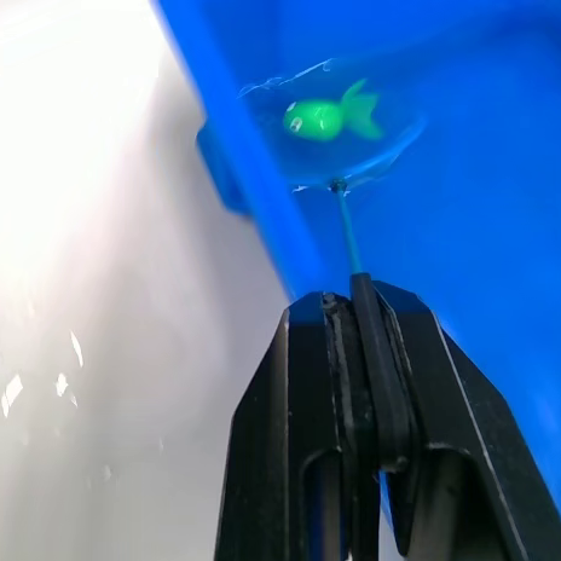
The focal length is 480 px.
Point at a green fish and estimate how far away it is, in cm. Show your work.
Position in the image: (308, 120)
Endpoints: (283, 121), (374, 109)
Size in pixels = sqrt((374 - 283)^2 + (121 - 109)^2) = 92 px
True size: about 3.7 cm
Depth = focal length * true size / size in pixels = 480 * 3.7 / 92 = 19.3 cm
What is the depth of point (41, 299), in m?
0.18
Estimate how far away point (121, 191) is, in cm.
20.1
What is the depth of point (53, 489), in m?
0.16
